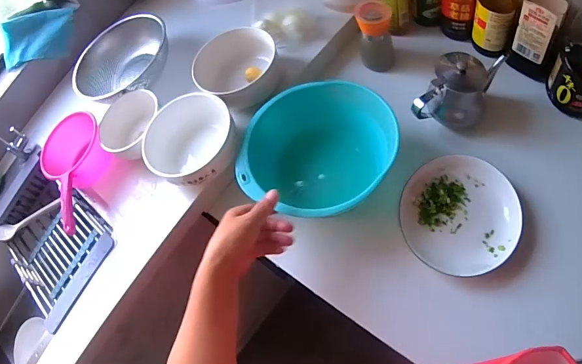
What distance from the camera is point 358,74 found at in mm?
730

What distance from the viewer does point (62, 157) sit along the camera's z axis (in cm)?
64.7

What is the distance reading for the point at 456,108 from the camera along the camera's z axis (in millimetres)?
594

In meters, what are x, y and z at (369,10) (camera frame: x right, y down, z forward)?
(0.132, -0.288, 0.623)

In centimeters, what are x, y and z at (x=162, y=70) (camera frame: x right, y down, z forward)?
(-26.2, -23.4, 77.9)

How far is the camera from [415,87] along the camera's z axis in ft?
2.384

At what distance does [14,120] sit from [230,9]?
1.904ft

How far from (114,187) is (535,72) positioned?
0.806 metres

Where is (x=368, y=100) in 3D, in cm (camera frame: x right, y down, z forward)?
(12.0, -12.7, 61.2)

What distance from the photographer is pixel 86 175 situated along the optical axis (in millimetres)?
681

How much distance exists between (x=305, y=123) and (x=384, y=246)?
0.731ft

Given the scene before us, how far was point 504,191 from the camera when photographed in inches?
21.10

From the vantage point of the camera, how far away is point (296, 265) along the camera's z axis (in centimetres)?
59.4

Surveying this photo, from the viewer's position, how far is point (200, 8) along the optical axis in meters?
0.860

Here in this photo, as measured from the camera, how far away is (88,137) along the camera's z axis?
645mm
